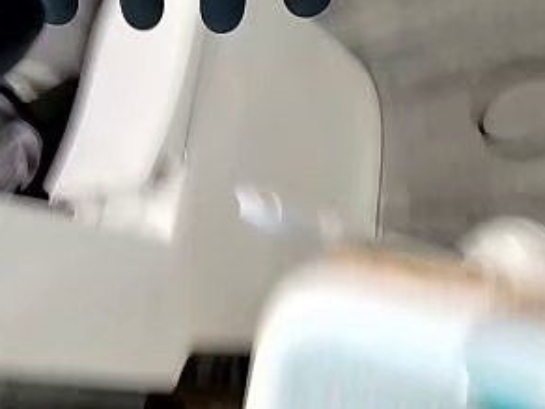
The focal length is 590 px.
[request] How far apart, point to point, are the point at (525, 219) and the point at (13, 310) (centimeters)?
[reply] 53.6
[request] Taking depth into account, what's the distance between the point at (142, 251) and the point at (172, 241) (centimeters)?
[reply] 3.5
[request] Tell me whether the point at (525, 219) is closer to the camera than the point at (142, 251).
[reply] No.
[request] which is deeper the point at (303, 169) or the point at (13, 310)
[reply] point at (303, 169)
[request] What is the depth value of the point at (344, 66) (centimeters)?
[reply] 77.9
